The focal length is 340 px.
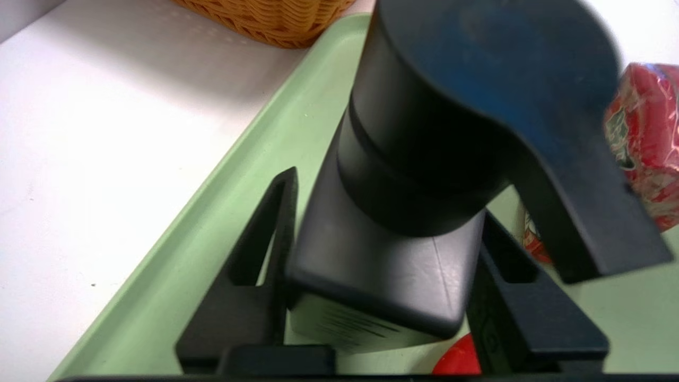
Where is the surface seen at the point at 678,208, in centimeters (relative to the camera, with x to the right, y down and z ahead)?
(11.5, 0.5, 11.5)

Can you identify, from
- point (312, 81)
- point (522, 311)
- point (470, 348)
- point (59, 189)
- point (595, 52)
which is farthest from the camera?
point (312, 81)

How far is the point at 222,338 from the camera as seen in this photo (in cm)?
7.4

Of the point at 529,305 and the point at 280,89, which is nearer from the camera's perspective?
the point at 529,305

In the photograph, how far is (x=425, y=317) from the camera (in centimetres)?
6.4

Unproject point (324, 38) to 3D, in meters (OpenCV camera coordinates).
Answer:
(-0.009, -0.101, 0.223)

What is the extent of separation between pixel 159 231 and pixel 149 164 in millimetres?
40

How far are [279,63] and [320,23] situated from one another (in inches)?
1.43

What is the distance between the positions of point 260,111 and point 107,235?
3.87 inches

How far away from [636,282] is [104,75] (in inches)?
12.63

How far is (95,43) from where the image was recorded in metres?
0.215

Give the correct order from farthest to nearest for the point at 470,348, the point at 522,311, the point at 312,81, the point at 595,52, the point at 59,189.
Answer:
the point at 312,81
the point at 59,189
the point at 470,348
the point at 522,311
the point at 595,52

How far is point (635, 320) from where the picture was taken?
6.56 inches

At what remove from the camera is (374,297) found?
0.211 ft

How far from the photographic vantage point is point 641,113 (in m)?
0.112

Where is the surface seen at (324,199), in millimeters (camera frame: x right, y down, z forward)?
(-3, 1, 71)

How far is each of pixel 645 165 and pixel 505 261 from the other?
0.054 metres

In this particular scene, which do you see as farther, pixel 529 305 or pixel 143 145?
pixel 143 145

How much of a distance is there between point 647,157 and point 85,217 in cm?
22.8

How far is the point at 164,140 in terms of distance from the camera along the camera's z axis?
189 mm

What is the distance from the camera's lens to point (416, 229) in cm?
6.7

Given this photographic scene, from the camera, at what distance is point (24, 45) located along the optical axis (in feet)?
0.684

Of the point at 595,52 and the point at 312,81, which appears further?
the point at 312,81
